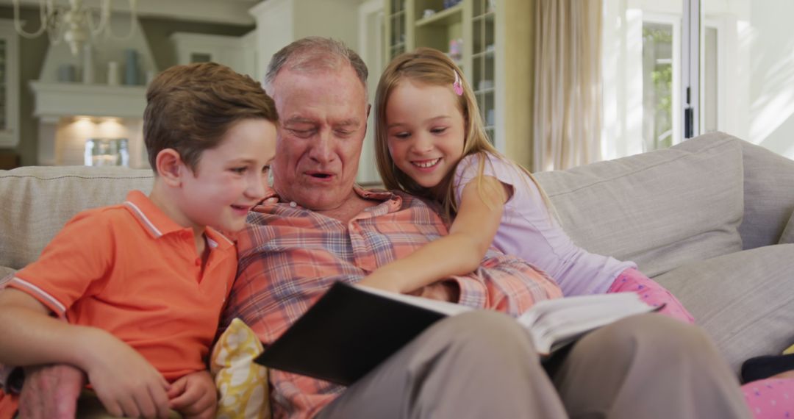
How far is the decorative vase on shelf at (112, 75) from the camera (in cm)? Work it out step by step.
Endpoints: (112, 61), (113, 86)
True size ≈ 27.8 cm
Apparent size = √((113 − 112)² + (86 − 61)²) = 25 px
Focal length ≈ 760 px
Distance = focal length × true size ÷ apparent size = 760 × 27.8 ÷ 25 = 845.1 cm
